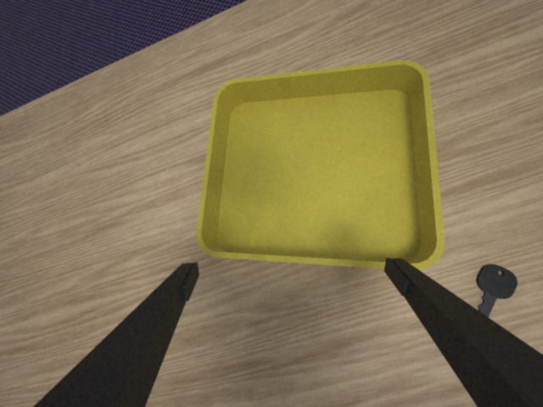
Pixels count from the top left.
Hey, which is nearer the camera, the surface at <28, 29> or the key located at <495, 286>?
The closer one is the key located at <495, 286>.
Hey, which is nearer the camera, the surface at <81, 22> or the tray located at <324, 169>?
The closer one is the tray located at <324, 169>.
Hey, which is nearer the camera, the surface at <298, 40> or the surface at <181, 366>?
The closer one is the surface at <181, 366>.
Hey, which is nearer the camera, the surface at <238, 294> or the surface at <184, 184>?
The closer one is the surface at <238, 294>.
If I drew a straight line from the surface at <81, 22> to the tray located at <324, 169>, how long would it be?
Roughly 2152mm.
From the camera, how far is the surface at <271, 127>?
It's about 270mm away.
